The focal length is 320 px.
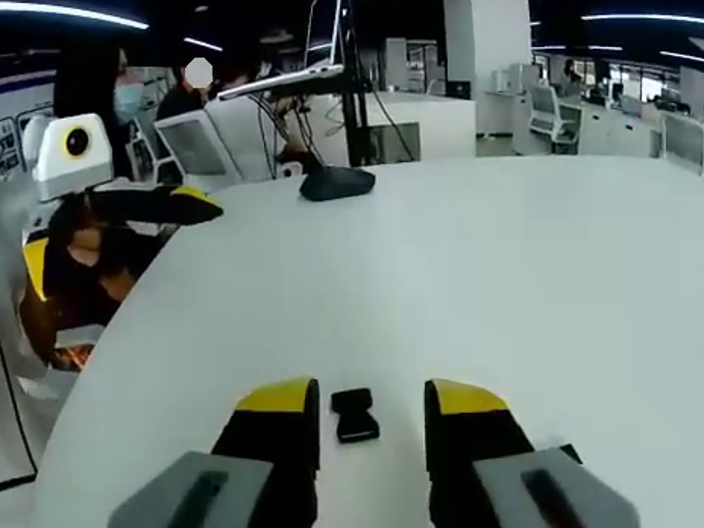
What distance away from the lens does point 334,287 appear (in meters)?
0.248

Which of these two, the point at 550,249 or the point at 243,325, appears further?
the point at 550,249

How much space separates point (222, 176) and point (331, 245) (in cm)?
111.6

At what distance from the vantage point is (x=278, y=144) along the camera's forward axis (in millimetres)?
1219

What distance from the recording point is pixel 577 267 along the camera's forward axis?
0.745 ft

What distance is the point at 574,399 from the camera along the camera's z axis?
5.10 inches

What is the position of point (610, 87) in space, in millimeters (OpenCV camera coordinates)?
(3886, -2635, 3068)

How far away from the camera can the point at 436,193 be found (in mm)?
401

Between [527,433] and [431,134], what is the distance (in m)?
1.943

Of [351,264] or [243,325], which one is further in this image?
[351,264]

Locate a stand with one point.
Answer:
(355,111)

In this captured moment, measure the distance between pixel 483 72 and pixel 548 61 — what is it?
1.662m

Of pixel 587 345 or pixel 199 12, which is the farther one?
pixel 199 12

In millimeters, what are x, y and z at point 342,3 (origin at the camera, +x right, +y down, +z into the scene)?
(-32, -552, 515)

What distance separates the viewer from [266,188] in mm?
497

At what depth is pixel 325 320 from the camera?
0.216 m

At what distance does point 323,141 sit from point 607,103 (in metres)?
3.471

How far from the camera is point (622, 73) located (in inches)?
112.46

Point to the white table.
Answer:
[572, 276]
